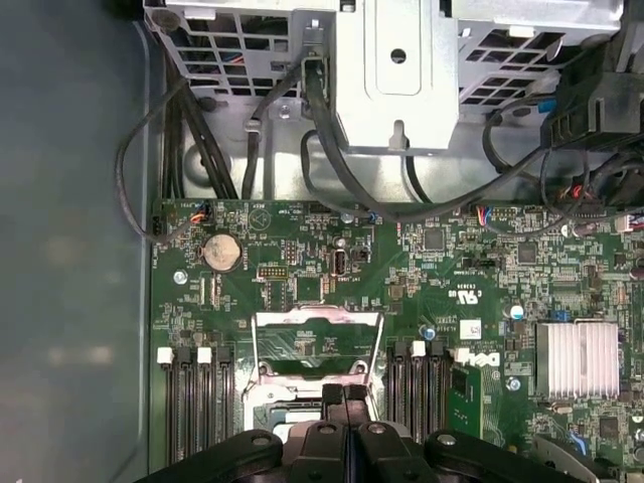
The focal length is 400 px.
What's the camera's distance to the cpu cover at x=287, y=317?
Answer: Approx. 0.228 meters
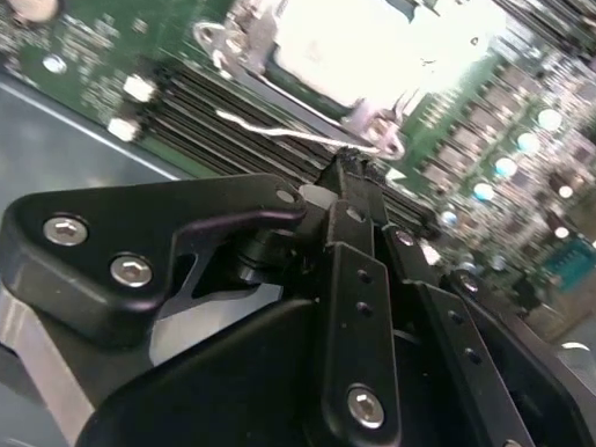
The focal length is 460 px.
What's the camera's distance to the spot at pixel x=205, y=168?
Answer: Approx. 0.219 meters
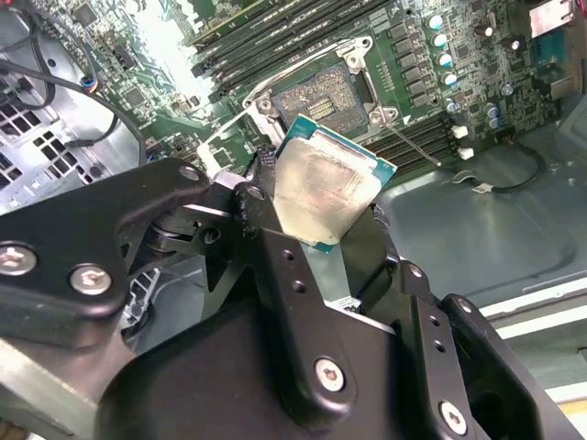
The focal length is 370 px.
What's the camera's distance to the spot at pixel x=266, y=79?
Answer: Approx. 0.264 meters
